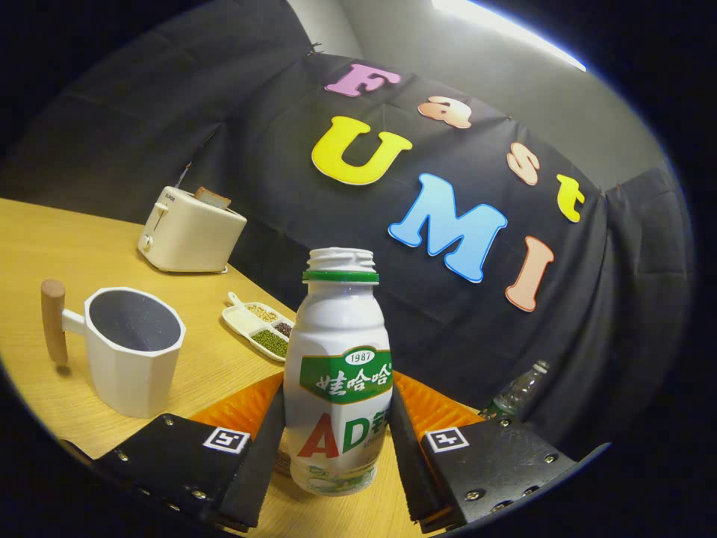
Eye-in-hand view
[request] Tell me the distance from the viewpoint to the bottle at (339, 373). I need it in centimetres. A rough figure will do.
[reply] 9
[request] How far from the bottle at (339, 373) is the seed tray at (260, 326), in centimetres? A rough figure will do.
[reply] 28
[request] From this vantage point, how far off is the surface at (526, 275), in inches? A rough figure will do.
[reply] 26
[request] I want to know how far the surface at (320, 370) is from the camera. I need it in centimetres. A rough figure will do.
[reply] 9
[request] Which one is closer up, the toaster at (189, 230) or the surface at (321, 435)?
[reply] surface at (321, 435)
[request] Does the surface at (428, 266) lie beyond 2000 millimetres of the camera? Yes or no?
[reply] no
